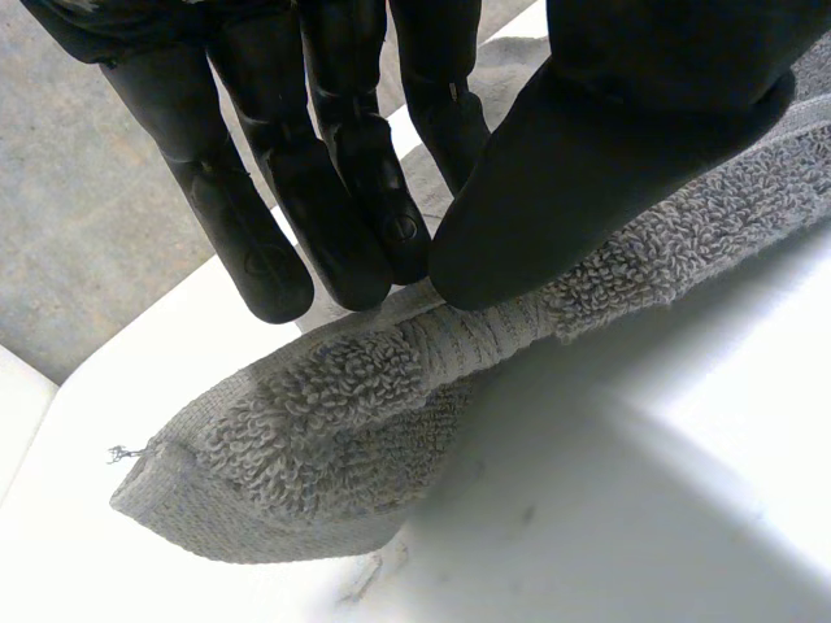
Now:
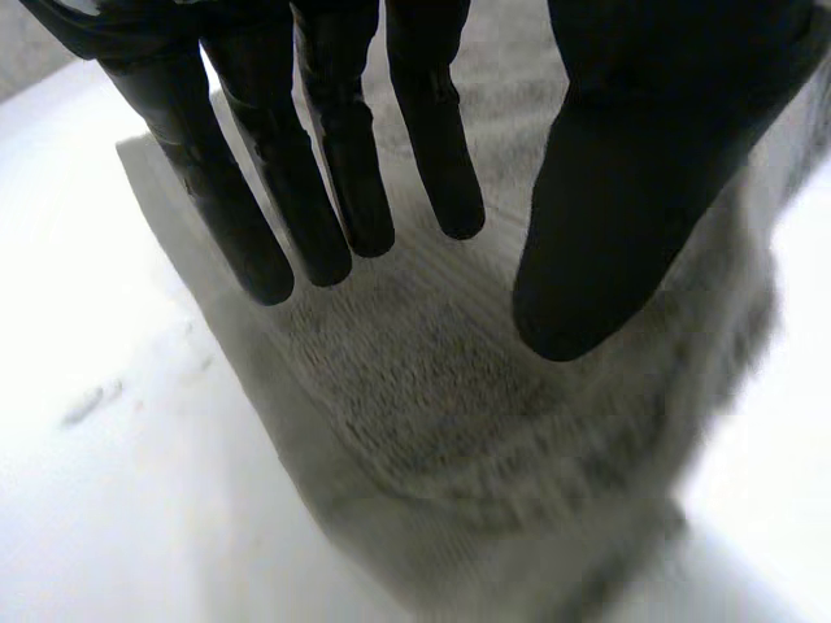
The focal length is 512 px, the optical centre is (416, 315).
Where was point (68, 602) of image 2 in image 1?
out of view
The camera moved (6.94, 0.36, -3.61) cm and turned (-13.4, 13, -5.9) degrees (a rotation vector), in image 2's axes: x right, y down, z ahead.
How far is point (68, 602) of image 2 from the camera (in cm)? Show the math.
Same point in image 1: out of view, so can't triangulate
Depth by eye: about 14.6 cm
